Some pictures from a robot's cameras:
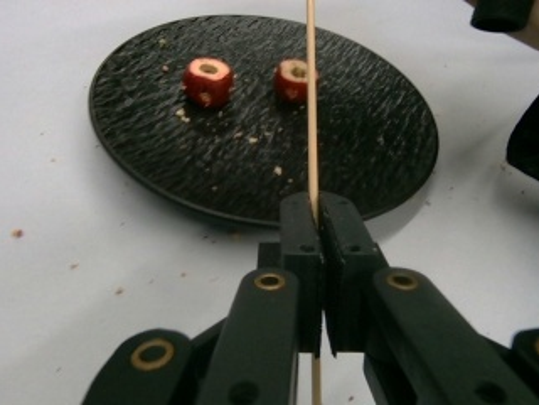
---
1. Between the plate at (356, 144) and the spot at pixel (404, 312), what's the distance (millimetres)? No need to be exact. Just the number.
173
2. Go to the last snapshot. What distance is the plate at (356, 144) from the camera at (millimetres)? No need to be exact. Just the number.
222
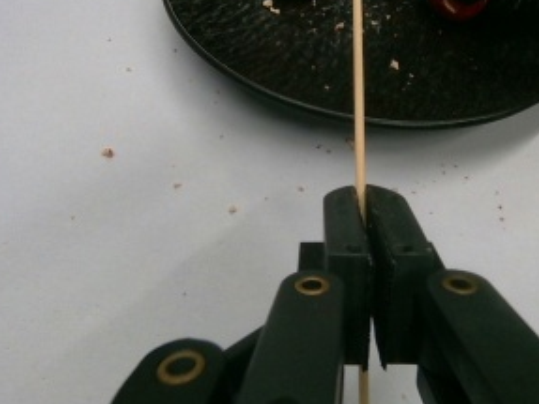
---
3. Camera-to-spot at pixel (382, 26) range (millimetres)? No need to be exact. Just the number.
193
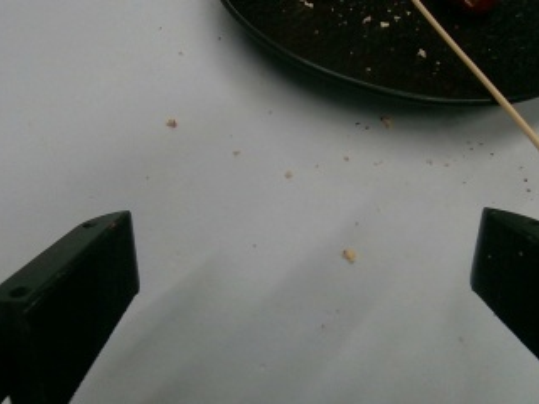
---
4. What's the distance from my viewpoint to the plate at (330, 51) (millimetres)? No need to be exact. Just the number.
170
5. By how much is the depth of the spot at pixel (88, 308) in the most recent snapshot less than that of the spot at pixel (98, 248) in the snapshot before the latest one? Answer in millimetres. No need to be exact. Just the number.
77
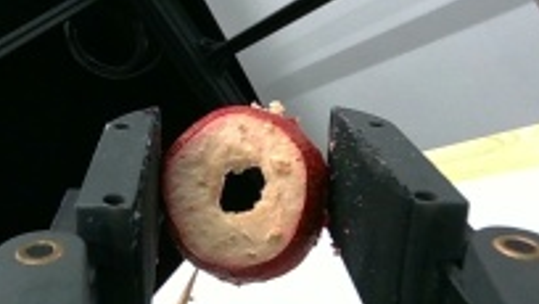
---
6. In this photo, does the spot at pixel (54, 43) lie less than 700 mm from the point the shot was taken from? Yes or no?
no
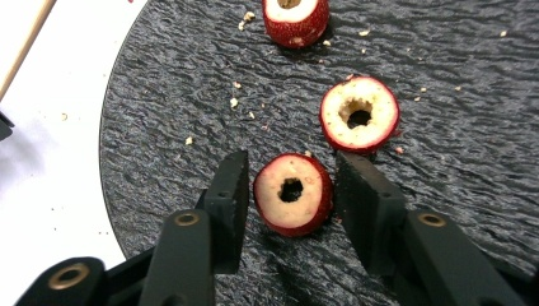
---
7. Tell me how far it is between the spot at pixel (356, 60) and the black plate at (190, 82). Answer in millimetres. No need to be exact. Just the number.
83
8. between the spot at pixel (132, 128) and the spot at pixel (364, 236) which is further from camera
spot at pixel (132, 128)
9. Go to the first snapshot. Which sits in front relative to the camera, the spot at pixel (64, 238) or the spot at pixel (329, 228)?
spot at pixel (329, 228)
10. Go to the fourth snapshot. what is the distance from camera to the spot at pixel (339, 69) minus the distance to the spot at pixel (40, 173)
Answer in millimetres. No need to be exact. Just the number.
389
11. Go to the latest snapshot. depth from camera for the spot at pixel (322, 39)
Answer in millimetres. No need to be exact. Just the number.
128
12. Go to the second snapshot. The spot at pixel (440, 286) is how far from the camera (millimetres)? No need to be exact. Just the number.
65
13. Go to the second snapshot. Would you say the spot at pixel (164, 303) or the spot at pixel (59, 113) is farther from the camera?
spot at pixel (59, 113)
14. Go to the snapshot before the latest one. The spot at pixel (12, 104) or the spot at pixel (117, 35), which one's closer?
spot at pixel (12, 104)
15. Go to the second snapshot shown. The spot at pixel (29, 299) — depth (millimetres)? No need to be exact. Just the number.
138
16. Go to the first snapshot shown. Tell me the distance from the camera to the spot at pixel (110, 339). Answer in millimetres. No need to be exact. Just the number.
140
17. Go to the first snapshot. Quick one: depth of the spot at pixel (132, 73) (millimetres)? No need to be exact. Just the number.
225
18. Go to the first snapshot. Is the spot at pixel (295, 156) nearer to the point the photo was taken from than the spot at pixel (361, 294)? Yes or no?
no
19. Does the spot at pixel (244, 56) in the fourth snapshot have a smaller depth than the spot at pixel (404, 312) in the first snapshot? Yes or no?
no
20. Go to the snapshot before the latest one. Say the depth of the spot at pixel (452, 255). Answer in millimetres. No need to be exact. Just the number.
77
